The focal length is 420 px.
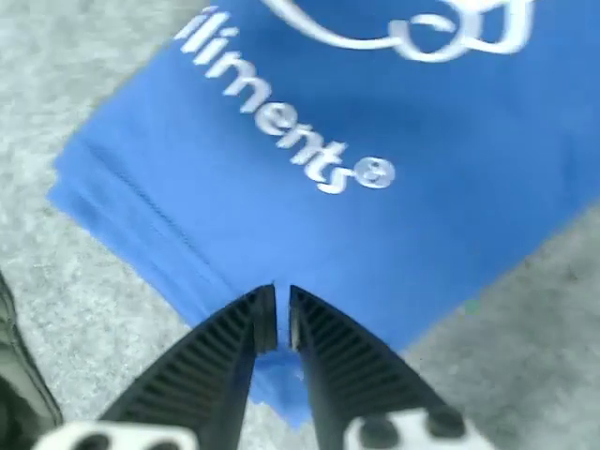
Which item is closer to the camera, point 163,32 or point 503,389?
point 163,32

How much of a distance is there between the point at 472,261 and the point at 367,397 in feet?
0.388

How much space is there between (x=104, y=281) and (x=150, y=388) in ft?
0.409

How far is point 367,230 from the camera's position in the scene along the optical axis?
0.603 feet

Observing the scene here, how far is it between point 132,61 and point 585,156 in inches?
7.32

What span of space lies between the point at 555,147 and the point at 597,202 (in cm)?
3.0

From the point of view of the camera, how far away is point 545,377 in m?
0.197

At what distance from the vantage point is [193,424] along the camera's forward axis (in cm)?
7.9

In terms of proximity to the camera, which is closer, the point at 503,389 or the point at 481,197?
the point at 481,197

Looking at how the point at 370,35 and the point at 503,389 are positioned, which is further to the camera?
the point at 503,389

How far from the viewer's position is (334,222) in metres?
0.184

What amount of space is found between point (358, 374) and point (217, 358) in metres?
0.032

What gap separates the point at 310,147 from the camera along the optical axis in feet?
0.574

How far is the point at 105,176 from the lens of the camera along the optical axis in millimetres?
175

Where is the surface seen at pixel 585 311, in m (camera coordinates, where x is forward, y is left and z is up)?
(0.187, -0.127, -0.038)

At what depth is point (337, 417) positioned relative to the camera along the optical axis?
82mm

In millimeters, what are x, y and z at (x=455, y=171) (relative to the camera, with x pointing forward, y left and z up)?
(174, -64, 23)

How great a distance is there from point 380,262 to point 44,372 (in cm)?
17.5

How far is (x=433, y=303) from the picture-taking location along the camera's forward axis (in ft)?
0.625

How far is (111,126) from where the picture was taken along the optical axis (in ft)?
0.575

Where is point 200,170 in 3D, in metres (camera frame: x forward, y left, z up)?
(0.180, 0.042, 0.024)
